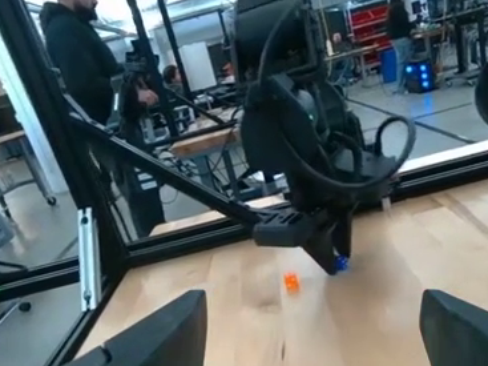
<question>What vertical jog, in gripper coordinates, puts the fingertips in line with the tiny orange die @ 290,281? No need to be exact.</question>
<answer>Move 16 cm down.</answer>
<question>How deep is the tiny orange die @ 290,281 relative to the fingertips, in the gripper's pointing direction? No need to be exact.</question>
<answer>I'd say 34 cm.</answer>
